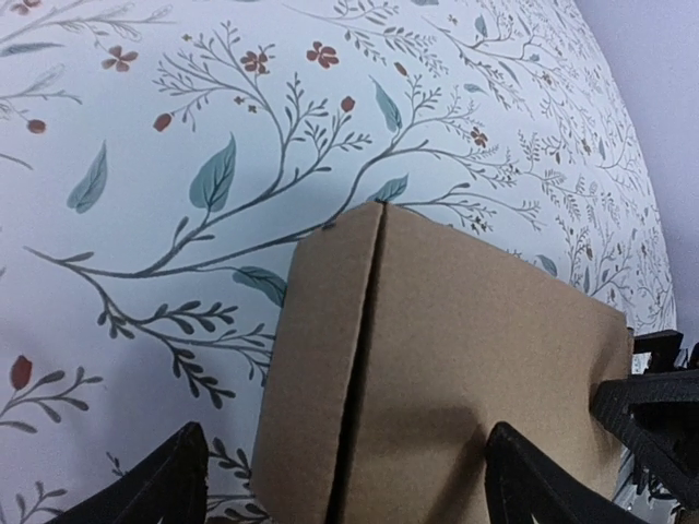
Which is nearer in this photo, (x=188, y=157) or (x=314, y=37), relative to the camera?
(x=188, y=157)

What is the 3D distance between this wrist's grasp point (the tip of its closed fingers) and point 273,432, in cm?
2.7

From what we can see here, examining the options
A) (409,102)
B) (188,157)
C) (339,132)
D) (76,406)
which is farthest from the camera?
(409,102)

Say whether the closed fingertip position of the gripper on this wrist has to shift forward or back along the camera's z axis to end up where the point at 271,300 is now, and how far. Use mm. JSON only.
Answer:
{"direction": "forward", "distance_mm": 37}

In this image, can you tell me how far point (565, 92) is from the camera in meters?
0.30

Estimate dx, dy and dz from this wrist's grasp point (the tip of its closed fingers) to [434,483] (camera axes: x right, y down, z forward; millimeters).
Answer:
(23, 9, -7)

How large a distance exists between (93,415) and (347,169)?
135 millimetres

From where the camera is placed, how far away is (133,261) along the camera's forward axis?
10.9 centimetres

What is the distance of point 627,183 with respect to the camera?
0.35m

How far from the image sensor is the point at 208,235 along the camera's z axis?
0.403 ft

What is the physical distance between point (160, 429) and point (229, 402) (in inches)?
1.03

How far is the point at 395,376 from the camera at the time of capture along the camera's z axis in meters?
0.09

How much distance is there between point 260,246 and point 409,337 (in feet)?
0.22

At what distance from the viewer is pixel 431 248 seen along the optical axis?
0.329ft

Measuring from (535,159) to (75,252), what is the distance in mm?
271

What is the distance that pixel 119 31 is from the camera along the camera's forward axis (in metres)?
0.12

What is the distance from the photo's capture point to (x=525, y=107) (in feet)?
0.81

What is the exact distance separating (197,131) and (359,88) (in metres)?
0.08

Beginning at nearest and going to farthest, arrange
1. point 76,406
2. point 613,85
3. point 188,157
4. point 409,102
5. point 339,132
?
point 76,406 → point 188,157 → point 339,132 → point 409,102 → point 613,85

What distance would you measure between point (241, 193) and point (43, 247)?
74mm

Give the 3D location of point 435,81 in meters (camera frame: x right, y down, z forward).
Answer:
(0.052, -0.103, 0.198)

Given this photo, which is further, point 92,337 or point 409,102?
point 409,102

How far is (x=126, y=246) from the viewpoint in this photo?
4.26 inches

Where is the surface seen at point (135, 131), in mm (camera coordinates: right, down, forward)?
(-76, -45, 115)

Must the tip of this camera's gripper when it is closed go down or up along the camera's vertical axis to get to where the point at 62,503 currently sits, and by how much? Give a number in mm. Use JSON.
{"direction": "down", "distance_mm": 29}

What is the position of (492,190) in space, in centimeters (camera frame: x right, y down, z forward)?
(8.5, -3.8, 20.3)

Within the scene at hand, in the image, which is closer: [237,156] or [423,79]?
[237,156]
